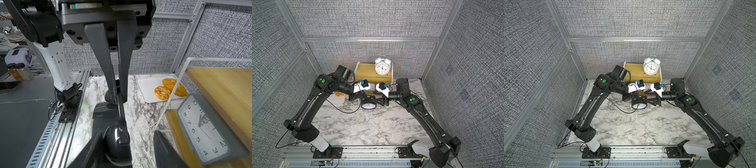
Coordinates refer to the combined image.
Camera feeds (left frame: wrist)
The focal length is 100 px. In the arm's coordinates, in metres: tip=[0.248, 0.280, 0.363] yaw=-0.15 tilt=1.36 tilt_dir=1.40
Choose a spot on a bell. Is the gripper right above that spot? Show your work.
Bell: at (116, 141)
Spot straight below the gripper: (128, 137)
Offset right in the image ~ -0.011 m
Offset up in the image ~ -0.005 m
Image right, in the arm's axes = (cos(yaw), sin(yaw)) = (cos(-0.15), sin(-0.15)) = (0.989, -0.149)
Image up, in the arm's axes = (-sin(yaw), cos(yaw)) = (0.149, 0.989)
Move = offset right * image right + offset up * image up = -0.011 * (0.989, -0.149) + (-0.005) * (0.149, 0.989) = (-0.012, -0.003) m
Target = tip + move = (0.248, 0.280) + (-0.012, -0.003) = (0.236, 0.277) m
Distance to move = sqrt((-0.012)**2 + (-0.003)**2) = 0.012 m
Lined up (within 0.02 m)? 0.012 < 0.02, so yes
